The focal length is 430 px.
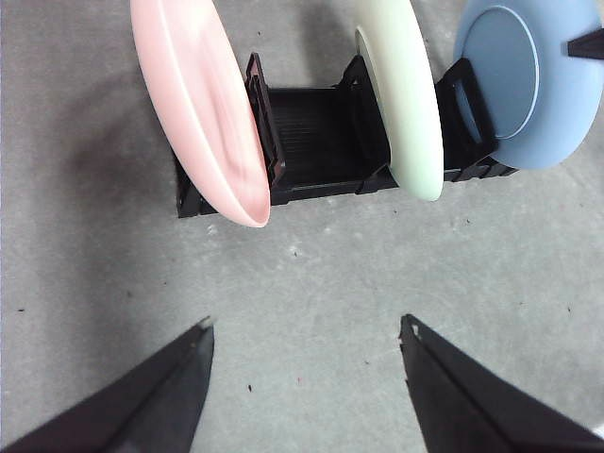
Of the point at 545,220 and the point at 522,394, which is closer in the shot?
the point at 522,394

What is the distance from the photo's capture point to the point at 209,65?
14.22 inches

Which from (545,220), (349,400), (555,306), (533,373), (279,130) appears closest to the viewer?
(349,400)

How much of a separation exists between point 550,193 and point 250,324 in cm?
42.6

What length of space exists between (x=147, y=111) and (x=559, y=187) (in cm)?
50.8

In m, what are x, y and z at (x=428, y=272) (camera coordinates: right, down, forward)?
(0.126, 0.047, 0.450)

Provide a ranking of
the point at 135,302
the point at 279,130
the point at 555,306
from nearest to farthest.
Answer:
the point at 135,302 → the point at 279,130 → the point at 555,306

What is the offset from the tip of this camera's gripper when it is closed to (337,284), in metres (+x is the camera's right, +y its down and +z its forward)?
(0.026, 0.025, 0.285)

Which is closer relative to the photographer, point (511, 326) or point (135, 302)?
point (135, 302)

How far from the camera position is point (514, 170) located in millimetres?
524

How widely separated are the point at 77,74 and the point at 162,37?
0.211 m

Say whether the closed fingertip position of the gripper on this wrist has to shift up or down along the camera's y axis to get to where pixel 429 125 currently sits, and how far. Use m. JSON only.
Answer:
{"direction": "up", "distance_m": 0.099}

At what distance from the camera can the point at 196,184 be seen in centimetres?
25.0

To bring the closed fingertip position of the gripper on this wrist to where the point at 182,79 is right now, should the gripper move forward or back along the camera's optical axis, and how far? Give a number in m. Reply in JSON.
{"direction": "forward", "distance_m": 0.090}

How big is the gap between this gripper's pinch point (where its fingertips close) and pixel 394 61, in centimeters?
22.3

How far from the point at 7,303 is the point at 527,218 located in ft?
1.754

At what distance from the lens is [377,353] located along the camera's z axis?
0.403 metres

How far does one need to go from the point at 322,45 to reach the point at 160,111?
31.1 centimetres

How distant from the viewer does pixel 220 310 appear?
36.2cm

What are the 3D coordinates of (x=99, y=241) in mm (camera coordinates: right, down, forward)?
(-167, 11, 342)

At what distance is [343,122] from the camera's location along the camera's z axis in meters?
0.450

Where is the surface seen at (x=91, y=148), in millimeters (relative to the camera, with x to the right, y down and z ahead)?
(-182, -66, 360)

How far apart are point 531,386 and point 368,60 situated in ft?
1.229

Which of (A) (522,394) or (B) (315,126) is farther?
(B) (315,126)

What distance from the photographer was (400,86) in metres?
0.289

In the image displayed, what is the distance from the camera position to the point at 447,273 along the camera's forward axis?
458mm

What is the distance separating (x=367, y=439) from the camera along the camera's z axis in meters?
0.378
